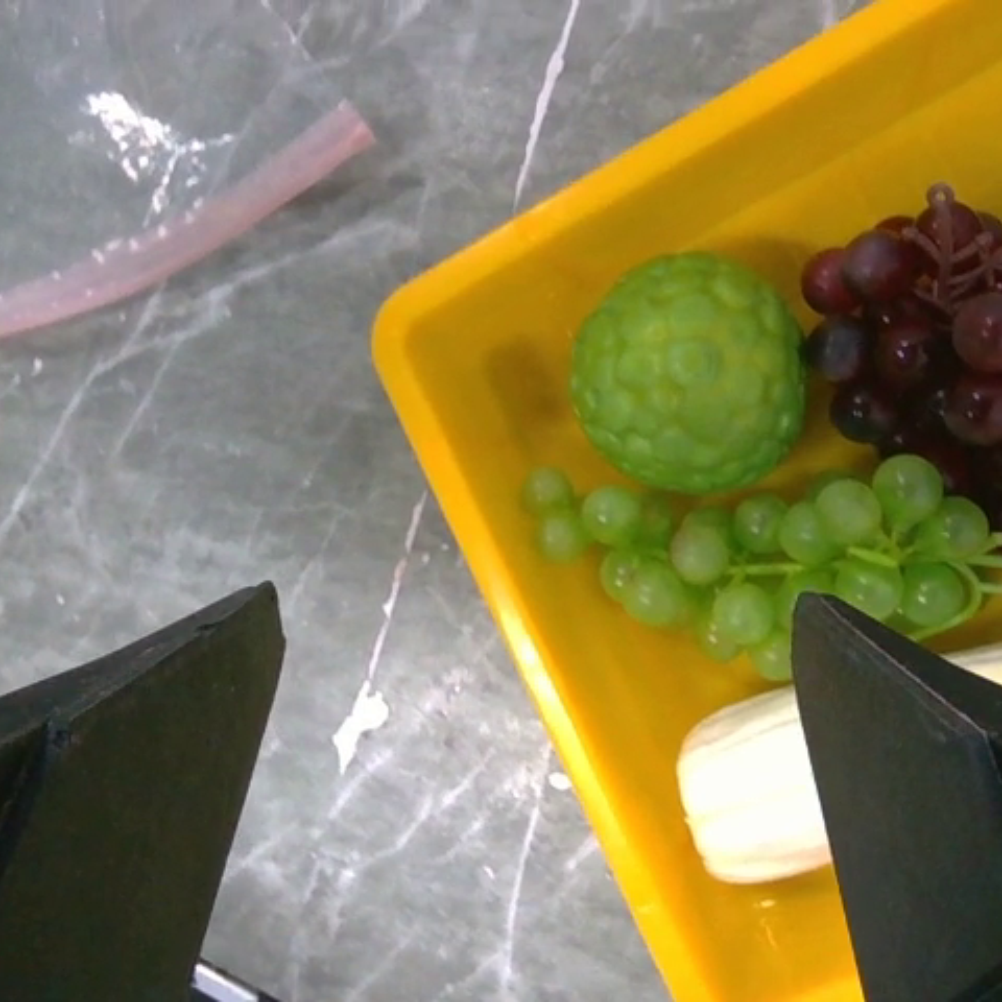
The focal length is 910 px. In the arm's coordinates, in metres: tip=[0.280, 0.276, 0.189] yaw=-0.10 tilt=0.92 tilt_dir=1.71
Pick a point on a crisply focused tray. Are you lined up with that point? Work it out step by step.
Crisply focused tray: at (485, 418)
Spot straight below the gripper: (682, 565)
Error right in the picture ~ -0.071 m
Error up in the picture ~ 0.048 m
Picture right, in the arm's axes = (cos(yaw), sin(yaw)) = (cos(-0.10), sin(-0.10)) = (0.995, -0.100)
Picture up, in the arm's axes = (-sin(yaw), cos(yaw)) = (0.100, 0.995)
Move = error right * picture right + error up * picture up = -0.071 * (0.995, -0.100) + 0.048 * (0.100, 0.995) = (-0.066, 0.055) m
Target = tip + move = (0.280, 0.276) + (-0.066, 0.055) = (0.214, 0.331) m
Distance to move = sqrt((-0.066)**2 + 0.055**2) = 0.086 m
Lined up (within 0.02 m)? 0.086 >= 0.02, so no
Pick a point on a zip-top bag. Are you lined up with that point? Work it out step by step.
Zip-top bag: at (67, 124)
Spot straight below the gripper: (682, 565)
Error right in the picture ~ -0.273 m
Error up in the picture ~ 0.185 m
Picture right, in the arm's axes = (cos(yaw), sin(yaw)) = (cos(-0.10), sin(-0.10)) = (0.995, -0.100)
Picture up, in the arm's axes = (-sin(yaw), cos(yaw)) = (0.100, 0.995)
Move = error right * picture right + error up * picture up = -0.273 * (0.995, -0.100) + 0.185 * (0.100, 0.995) = (-0.253, 0.211) m
Target = tip + move = (0.280, 0.276) + (-0.253, 0.211) = (0.027, 0.487) m
Distance to move = sqrt((-0.253)**2 + 0.211**2) = 0.329 m
Lined up (within 0.02 m)? 0.329 >= 0.02, so no
